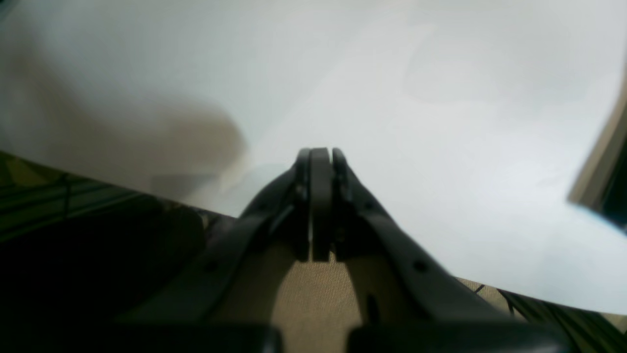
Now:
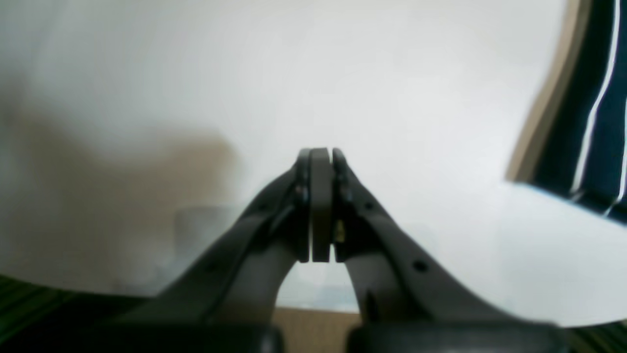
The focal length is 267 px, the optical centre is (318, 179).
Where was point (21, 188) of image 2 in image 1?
[71, 68]
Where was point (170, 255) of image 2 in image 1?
[228, 171]
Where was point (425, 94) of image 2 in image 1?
[556, 42]
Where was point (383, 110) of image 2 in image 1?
[505, 50]
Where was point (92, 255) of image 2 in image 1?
[139, 156]
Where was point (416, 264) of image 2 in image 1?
on the gripper
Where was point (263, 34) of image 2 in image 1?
out of view
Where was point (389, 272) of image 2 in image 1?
on the gripper
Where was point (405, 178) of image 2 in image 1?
[509, 132]
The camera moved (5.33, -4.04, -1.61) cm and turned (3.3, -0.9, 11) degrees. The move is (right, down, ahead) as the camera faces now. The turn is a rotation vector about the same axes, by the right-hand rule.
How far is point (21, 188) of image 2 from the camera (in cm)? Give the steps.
Same point in image 1: (71, 68)
Lens distortion: too large to triangulate
Depth by eye ≈ 20.5 cm
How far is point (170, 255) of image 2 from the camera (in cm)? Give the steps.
Same point in image 1: (228, 171)
Lens distortion: small
Without the rotation = (228, 171) rotated by (-3.3, 0.9, -11) degrees = (234, 203)
Shift in x = 234 − 170 = 64 px
Pixels from centre = 234 − 318 = -84 px
Depth = (focal length × move right − pixels from centre × move ahead) / shift = (267 × 5.33 − (-84) × (-1.61)) / 64 = (1423.11 − 135.24) / 64 = 1287.87 / 64 = 20.1 cm
